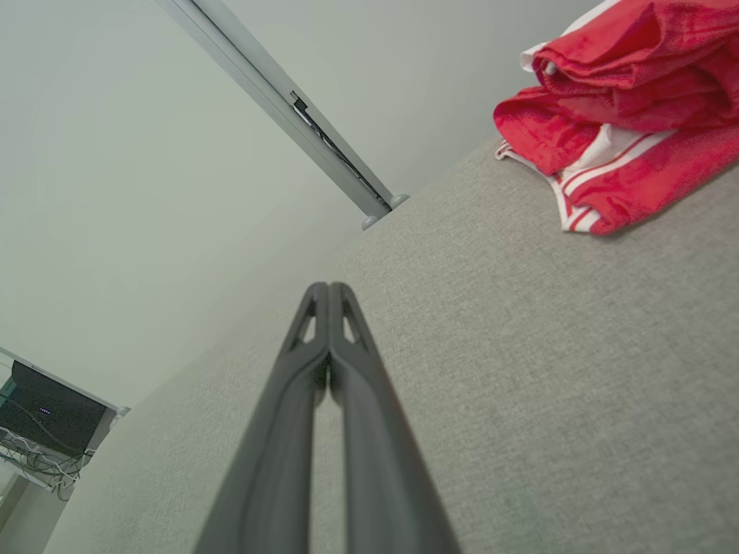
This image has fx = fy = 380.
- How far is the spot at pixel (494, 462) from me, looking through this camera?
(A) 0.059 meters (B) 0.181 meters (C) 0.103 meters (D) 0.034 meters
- (B) 0.181 meters
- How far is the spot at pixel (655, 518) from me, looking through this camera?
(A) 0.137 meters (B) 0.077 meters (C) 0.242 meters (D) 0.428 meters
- (A) 0.137 meters
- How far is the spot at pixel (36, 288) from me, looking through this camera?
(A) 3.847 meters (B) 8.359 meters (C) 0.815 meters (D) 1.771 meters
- (C) 0.815 meters
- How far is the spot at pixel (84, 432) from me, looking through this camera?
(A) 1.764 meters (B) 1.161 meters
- (A) 1.764 meters
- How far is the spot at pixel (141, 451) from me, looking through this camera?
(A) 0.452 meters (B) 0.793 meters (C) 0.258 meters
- (A) 0.452 meters
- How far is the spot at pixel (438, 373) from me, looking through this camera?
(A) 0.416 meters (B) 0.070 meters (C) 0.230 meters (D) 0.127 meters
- (C) 0.230 meters
